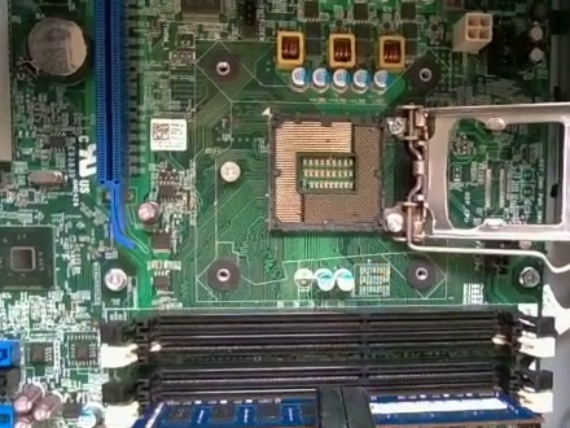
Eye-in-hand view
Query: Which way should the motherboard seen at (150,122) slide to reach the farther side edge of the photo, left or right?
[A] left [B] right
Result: B
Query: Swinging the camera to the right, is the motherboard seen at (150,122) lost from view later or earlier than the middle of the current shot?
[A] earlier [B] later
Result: A
